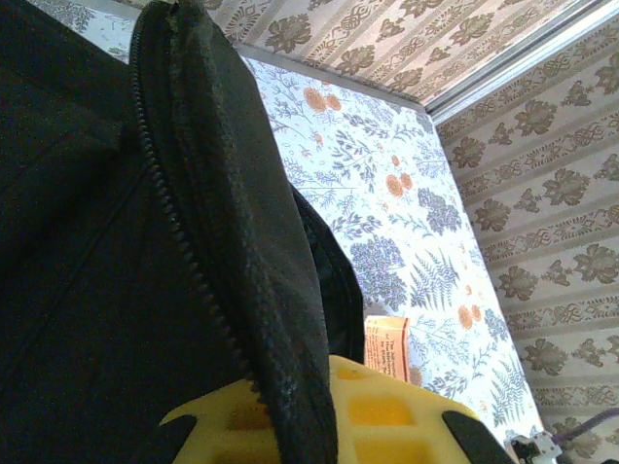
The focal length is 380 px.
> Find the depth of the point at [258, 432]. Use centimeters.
6.1 cm.
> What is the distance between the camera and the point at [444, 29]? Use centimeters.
60.0 cm.
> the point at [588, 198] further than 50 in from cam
Nope.
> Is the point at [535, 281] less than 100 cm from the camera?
Yep.
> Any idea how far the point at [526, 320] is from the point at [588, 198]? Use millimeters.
247 mm.
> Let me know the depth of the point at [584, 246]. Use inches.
25.3 in.
